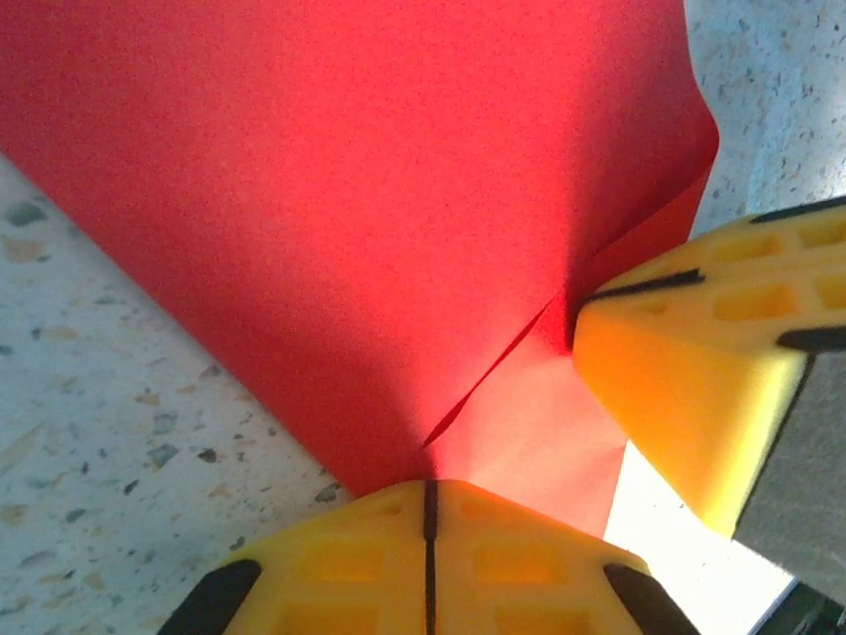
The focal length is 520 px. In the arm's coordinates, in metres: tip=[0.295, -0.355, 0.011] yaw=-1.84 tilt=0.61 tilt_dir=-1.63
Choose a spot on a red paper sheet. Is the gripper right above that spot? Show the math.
Red paper sheet: pixel (353, 191)
Going straight down, the gripper lands at: (427, 503)
Error right in the picture ~ -0.011 m
Error up in the picture ~ 0.056 m
Picture right, in the arm's axes = (cos(yaw), sin(yaw)) = (cos(-1.84), sin(-1.84)) = (-0.266, -0.964)
Picture up, in the arm's axes = (-sin(yaw), cos(yaw)) = (0.964, -0.266)
Move = error right * picture right + error up * picture up = -0.011 * (-0.266, -0.964) + 0.056 * (0.964, -0.266) = (0.057, -0.004) m
Goal = tip + move = (0.295, -0.355) + (0.057, -0.004) = (0.352, -0.359) m
Distance to move = sqrt(0.057**2 + (-0.004)**2) = 0.057 m
Lined up (within 0.02 m)? 0.057 >= 0.02, so no
